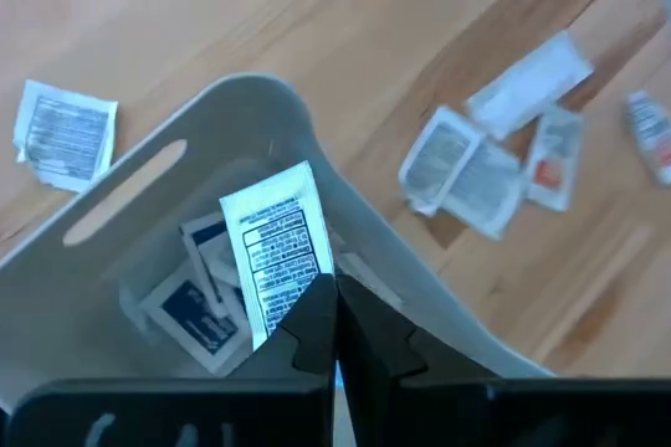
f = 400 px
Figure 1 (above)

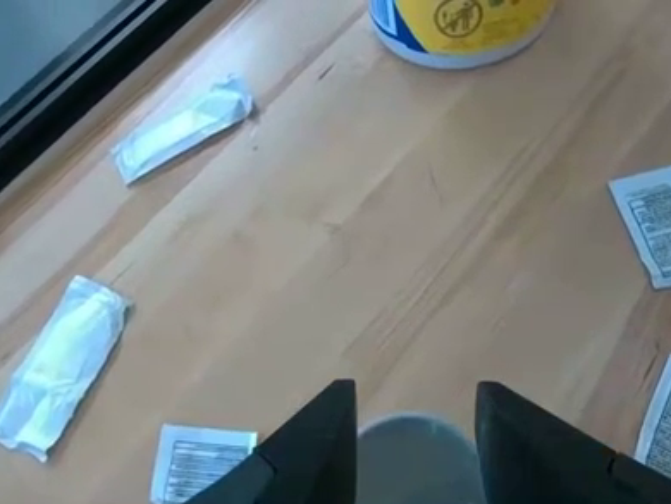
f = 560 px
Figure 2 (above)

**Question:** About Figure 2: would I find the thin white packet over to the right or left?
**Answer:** left

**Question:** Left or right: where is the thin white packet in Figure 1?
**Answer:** right

